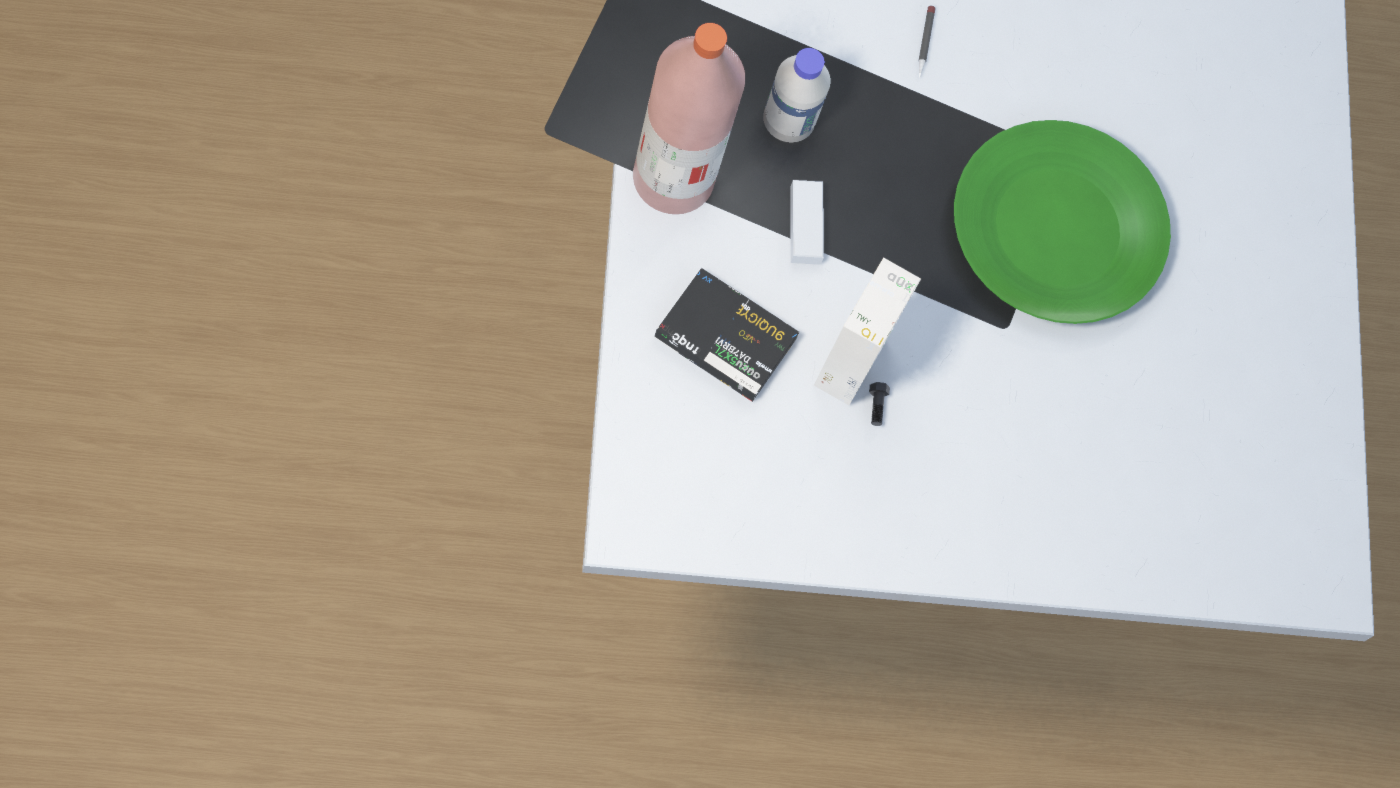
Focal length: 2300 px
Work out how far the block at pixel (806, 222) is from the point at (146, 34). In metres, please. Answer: 1.41 metres.
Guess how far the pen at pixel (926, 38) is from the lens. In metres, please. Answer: 2.55 metres.
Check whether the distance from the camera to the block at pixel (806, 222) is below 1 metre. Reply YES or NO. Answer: NO.
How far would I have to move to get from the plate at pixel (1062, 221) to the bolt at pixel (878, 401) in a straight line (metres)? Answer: 0.31 metres.
